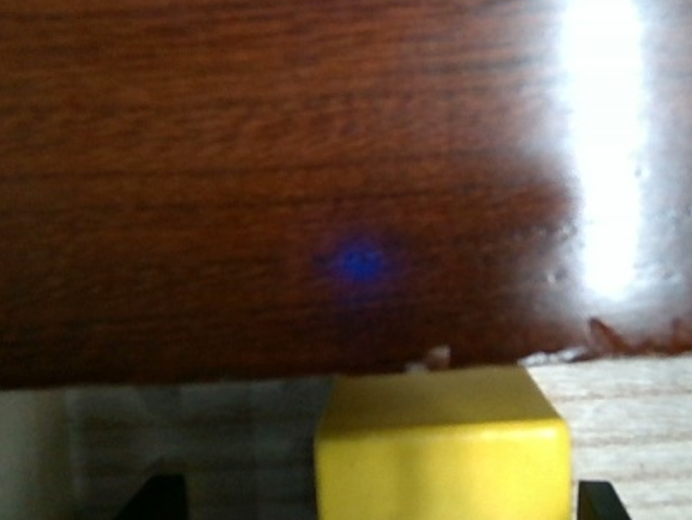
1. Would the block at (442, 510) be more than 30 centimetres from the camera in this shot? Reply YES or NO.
NO
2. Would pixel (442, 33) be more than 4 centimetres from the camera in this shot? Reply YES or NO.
YES
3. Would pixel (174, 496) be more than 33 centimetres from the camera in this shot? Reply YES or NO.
NO
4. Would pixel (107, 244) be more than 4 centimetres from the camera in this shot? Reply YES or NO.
YES
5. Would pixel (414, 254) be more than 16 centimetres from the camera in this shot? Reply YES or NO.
NO
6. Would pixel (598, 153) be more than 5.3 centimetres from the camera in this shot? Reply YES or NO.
YES
